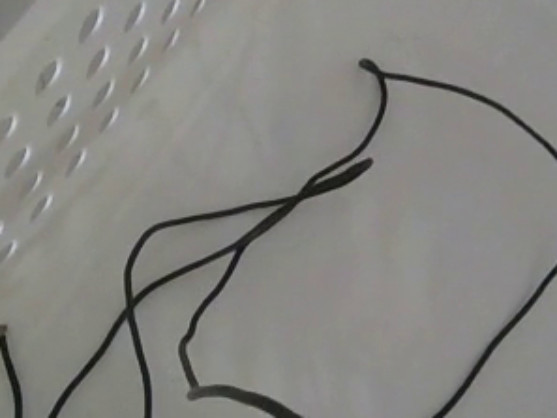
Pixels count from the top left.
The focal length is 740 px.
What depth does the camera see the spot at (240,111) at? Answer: 22.5 cm
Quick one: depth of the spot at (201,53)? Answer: 22.4 cm
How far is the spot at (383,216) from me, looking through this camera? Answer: 22.3 cm
